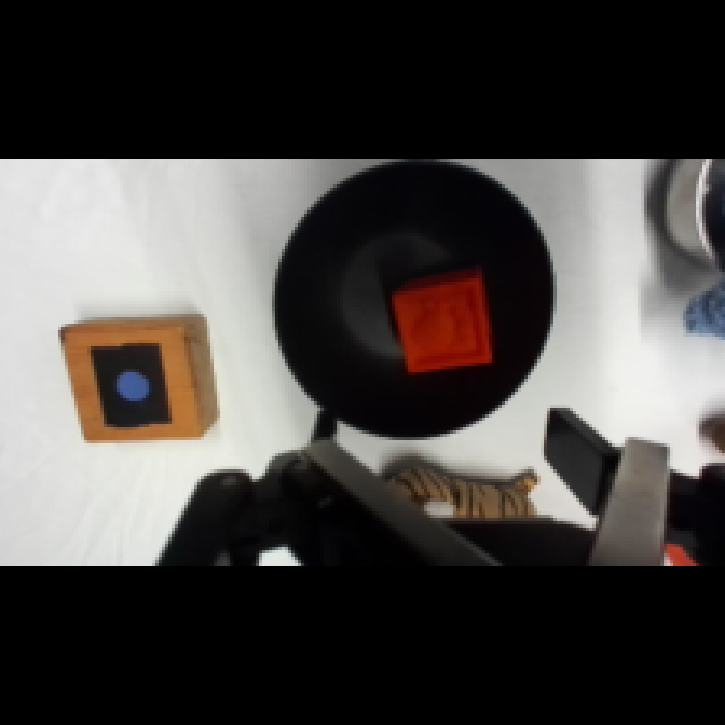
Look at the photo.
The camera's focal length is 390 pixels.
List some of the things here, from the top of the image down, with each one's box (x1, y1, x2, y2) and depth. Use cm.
1. metal pot: [664, 159, 725, 272]; 24.4 cm
2. black bowl: [275, 162, 553, 440]; 28.9 cm
3. red object: [392, 269, 492, 375]; 26.7 cm
4. wooden block: [61, 317, 217, 443]; 28.3 cm
5. tiger figurine: [388, 466, 537, 521]; 30.9 cm

